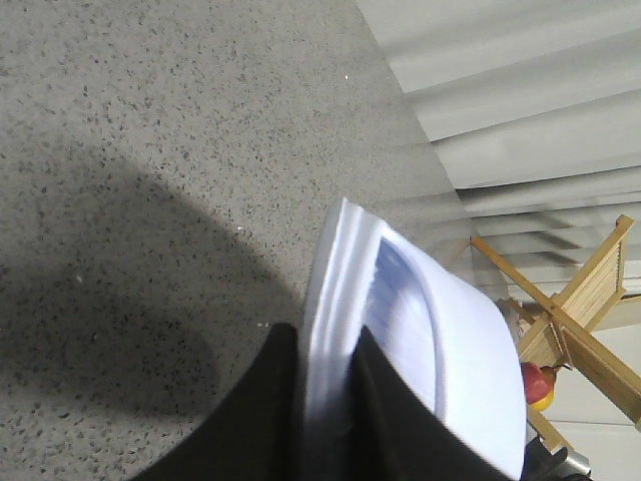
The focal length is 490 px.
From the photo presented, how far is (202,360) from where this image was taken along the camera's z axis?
0.256m

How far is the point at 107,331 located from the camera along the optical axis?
0.682 feet

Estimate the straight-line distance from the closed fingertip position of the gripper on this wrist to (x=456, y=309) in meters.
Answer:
0.041

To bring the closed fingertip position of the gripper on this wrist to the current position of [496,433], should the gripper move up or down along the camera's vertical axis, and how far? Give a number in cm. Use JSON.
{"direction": "down", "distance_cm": 2.2}

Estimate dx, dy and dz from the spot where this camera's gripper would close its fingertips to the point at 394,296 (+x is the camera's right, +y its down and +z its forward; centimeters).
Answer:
(2.3, -1.0, 3.4)

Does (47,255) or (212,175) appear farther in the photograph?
(212,175)

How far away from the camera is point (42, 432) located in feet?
0.589

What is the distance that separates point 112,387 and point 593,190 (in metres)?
0.899

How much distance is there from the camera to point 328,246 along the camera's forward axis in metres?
0.109

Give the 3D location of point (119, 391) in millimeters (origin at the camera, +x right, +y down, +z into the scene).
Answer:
(-85, 72, 210)

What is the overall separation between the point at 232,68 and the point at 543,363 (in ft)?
3.194

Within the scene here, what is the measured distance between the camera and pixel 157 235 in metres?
0.239

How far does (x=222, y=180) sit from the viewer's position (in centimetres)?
28.8

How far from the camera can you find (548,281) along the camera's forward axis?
127.9 cm

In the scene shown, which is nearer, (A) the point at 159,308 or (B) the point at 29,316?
(B) the point at 29,316

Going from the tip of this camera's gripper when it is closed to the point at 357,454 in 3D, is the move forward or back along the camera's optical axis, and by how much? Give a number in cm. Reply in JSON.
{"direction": "back", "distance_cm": 2.7}

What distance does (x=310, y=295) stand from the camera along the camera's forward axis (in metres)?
0.102

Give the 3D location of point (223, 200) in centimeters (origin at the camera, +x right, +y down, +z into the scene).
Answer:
(-5.7, -1.1, 28.7)

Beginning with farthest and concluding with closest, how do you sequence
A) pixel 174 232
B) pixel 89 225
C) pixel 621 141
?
pixel 621 141 → pixel 174 232 → pixel 89 225

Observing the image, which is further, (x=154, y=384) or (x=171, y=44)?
(x=171, y=44)

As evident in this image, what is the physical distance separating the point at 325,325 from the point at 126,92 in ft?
0.596

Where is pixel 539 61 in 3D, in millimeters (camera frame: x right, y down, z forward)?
(279, -203, 636)

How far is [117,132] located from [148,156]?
0.76 inches

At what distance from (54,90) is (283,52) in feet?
0.664

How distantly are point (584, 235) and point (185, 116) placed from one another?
3.349 feet

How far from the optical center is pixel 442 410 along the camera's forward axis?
0.118 m

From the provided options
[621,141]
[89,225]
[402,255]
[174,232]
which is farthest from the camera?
[621,141]
